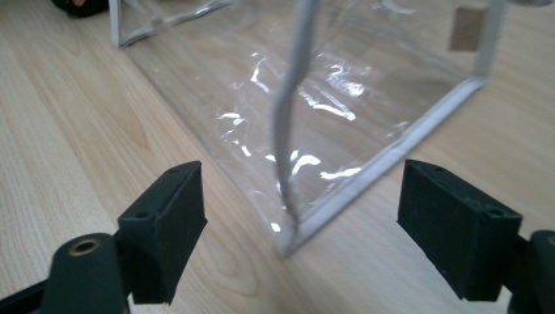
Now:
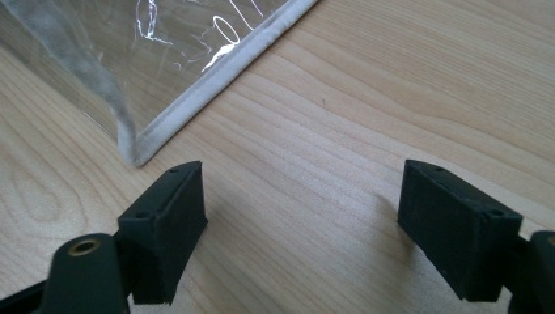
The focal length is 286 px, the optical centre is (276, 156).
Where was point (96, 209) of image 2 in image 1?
[266, 277]
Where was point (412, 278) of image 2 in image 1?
out of view
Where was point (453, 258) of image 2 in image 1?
on the gripper
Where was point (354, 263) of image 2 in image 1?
out of view
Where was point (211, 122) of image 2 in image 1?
[353, 216]
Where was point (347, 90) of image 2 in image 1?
hidden
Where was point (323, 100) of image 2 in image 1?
hidden
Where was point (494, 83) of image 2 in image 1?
out of view
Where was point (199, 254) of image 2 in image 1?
out of view
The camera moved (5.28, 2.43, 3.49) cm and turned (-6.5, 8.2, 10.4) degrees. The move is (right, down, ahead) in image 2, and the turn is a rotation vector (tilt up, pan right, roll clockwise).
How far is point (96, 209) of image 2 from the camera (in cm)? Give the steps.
Match in image 1: (266, 277)
Lens distortion: small
Corrected for the turn = (266, 277) rotated by (6.5, -8.2, -10.4) degrees = (245, 245)
Disparity in x = 245 - 96 = 149 px
Pixels from centre = 245 - 276 = -31 px
Depth = (focal length * move right - pixels from centre * move ahead) / disparity = (286 * 5.28 - (-31) * 3.49) / 149 = (1510.08 - (-108.19)) / 149 = 1618.27 / 149 = 10.9 cm
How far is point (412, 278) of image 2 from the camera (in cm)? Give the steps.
Match in image 1: out of view, so can't triangulate
Depth by eye ≈ 9.8 cm
